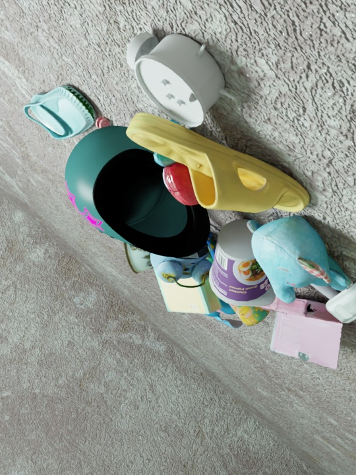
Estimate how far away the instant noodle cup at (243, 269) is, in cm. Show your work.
Edges: (231, 221), (262, 306)
Real size across the view ≈ 15.7 cm
Size in the image = √((262 − 231)² + (306 − 221)²) = 90 px
Focal length ≈ 600 px
Distance from the camera = focal length × real size ÷ size in the image = 600 × 15.7 ÷ 90 = 104.7 cm
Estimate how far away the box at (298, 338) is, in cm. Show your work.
Edges: (272, 334), (341, 334)
Real size across the view ≈ 13.2 cm
Size in the image = 341 − 272 = 69 px
Distance from the camera = focal length × real size ÷ size in the image = 600 × 13.2 ÷ 69 = 114.8 cm
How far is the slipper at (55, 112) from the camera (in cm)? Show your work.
Edges: (37, 94), (81, 133)
Real size across the view ≈ 11.5 cm
Size in the image = √((81 − 37)² + (133 − 94)²) = 59 px
Distance from the camera = focal length × real size ÷ size in the image = 600 × 11.5 ÷ 59 = 116.9 cm
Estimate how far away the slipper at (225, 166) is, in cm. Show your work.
Edges: (126, 128), (306, 206)
Real size across the view ≈ 26.4 cm
Size in the image = √((306 − 126)² + (206 − 128)²) = 196 px
Distance from the camera = focal length × real size ÷ size in the image = 600 × 26.4 ÷ 196 = 80.8 cm
